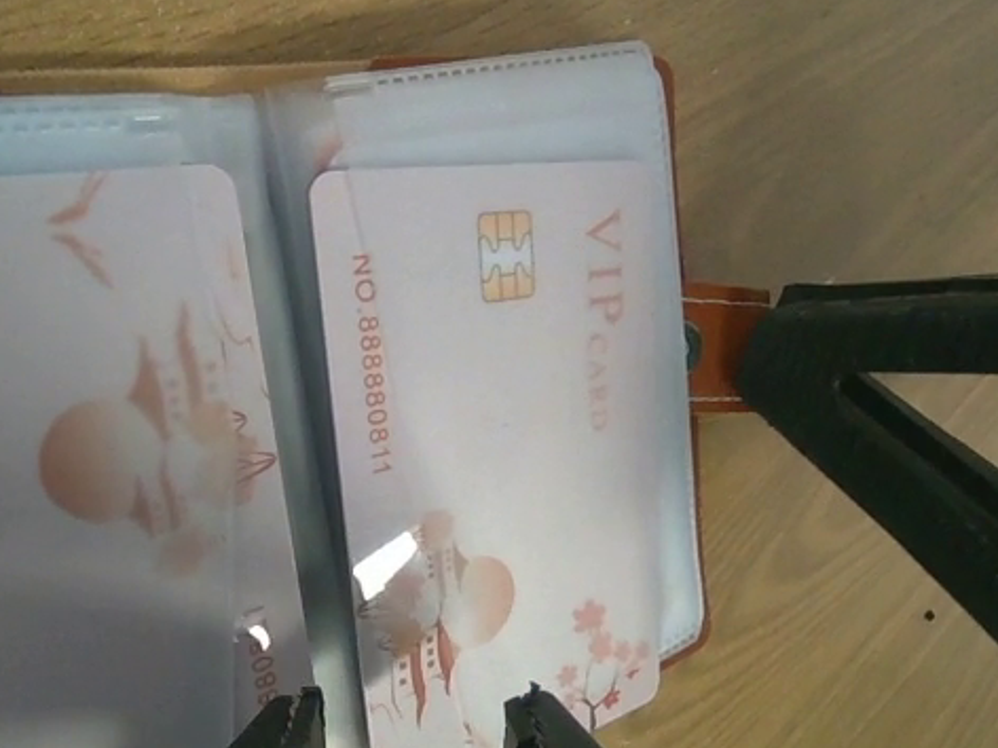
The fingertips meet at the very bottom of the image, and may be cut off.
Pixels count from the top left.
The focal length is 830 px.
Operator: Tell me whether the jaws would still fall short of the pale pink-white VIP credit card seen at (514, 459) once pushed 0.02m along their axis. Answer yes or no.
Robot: yes
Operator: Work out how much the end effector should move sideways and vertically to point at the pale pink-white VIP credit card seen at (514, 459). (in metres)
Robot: right: 0.014, up: 0.022
